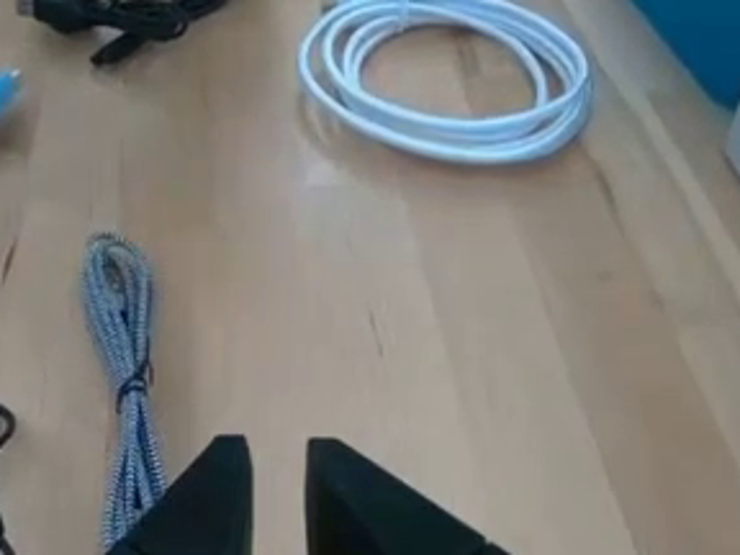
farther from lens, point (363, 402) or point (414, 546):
point (363, 402)
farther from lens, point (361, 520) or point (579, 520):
point (579, 520)
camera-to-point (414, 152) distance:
17 in
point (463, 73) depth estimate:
19 in
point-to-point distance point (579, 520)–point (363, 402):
3 in
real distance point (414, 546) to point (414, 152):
15 in
